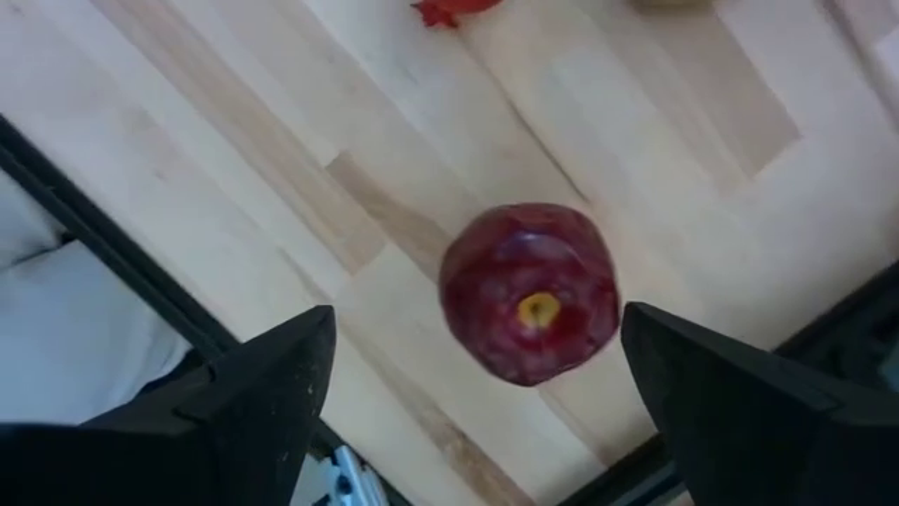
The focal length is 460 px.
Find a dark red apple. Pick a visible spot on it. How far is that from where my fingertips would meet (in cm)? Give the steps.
Where the fingertips would meet: pixel (491, 327), depth ≈ 10.9 cm
Dark red apple: pixel (530, 293), depth ≈ 14.9 cm
Ahead = object depth − fingertip depth = 14.9 − 10.9 = 4.0 cm
Right of the fingertips ≈ 1.7 cm
Down from the fingertips ≈ -0.4 cm
Straight-line distance = √(ahead² + right² + down²) = √(4.0² + 1.7² + (-0.4)²) = 4.4 cm
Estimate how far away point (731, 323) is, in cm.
23.1
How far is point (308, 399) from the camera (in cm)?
8.9
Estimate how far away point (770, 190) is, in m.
0.215
